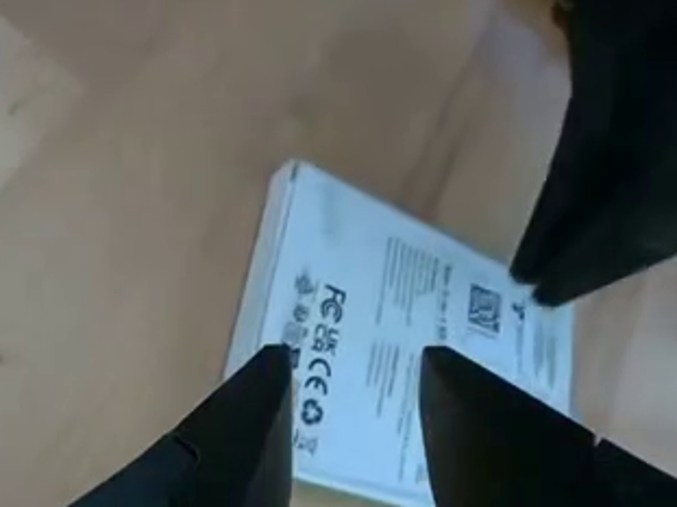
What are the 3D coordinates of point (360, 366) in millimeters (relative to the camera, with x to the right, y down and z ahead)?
(5, 31, 197)

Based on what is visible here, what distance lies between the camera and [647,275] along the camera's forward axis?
316mm

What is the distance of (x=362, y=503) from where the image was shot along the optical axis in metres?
0.203

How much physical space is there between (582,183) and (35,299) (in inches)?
5.82

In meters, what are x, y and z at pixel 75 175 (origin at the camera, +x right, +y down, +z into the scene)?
(-0.070, -0.021, 0.180)

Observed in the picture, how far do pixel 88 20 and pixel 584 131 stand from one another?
5.57 inches

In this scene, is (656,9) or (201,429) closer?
(201,429)

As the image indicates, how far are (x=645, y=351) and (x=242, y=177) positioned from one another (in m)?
0.188

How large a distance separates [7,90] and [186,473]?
14.6 centimetres

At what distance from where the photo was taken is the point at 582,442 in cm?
7.5

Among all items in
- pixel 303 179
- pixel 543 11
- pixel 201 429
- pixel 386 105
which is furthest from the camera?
pixel 543 11

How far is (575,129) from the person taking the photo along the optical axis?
0.201 m

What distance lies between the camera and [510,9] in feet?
1.015

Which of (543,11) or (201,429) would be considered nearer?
(201,429)

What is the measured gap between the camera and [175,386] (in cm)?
18.0

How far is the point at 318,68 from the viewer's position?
0.239 meters

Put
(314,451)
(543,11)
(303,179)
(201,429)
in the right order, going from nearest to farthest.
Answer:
(201,429)
(314,451)
(303,179)
(543,11)

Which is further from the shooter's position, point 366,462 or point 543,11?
point 543,11

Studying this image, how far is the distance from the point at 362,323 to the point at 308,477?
0.152 feet

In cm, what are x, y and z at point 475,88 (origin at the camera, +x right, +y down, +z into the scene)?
(5.3, -6.5, 28.2)

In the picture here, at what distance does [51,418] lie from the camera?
160 millimetres

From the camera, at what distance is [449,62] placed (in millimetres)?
278

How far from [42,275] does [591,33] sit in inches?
6.06
